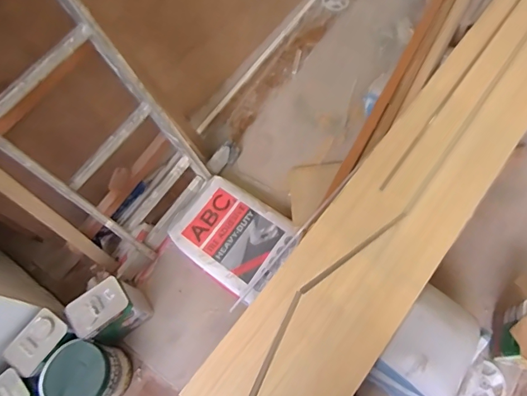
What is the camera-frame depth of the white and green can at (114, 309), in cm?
129.5
